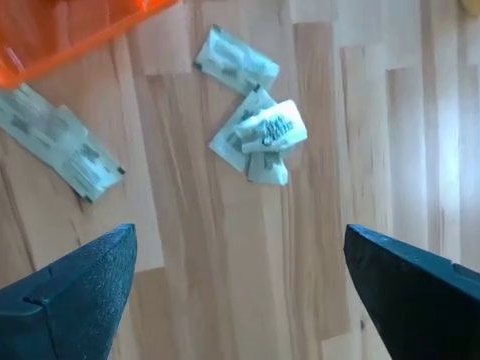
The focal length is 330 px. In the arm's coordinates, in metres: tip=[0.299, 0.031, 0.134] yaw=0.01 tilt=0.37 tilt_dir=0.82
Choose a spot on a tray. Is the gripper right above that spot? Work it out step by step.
Tray: pixel (49, 36)
Where the gripper would land: (179, 187)
Error right in the image ≈ -0.086 m
Error up in the image ≈ 0.103 m
Image right, in the arm's axes = (cos(yaw), sin(yaw)) = (cos(0.01), sin(0.01)) = (1.000, 0.010)
Image up, in the arm's axes = (-sin(yaw), cos(yaw)) = (-0.010, 1.000)
Move = error right × image right + error up × image up = -0.086 × (1.000, 0.010) + 0.103 × (-0.010, 1.000) = (-0.087, 0.102) m
Target = tip + move = (0.299, 0.031) + (-0.087, 0.102) = (0.212, 0.133) m
Length of the move = √((-0.087)² + 0.102²) = 0.134 m
Lined up (within 0.02 m)? 0.134 ≥ 0.02, so no
